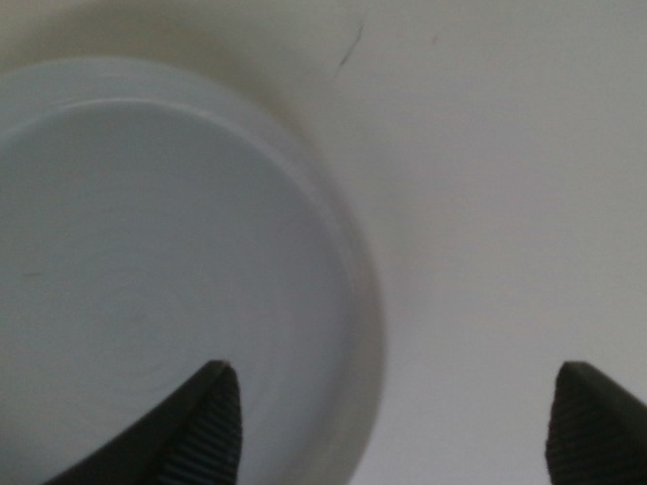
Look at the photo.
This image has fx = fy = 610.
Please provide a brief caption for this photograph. Grey dish on a pale surface
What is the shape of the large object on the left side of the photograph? Round
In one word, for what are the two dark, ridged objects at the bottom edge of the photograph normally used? Gripping
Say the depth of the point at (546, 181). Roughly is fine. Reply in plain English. The camera is separated from the point at (546, 181) by 8 inches.
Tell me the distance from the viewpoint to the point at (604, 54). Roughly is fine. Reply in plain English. By my estimate, the point at (604, 54) is 7 inches from the camera.
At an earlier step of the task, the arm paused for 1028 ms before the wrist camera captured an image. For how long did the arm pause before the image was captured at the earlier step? 1028 ms
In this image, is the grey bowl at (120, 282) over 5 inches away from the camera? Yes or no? Yes.
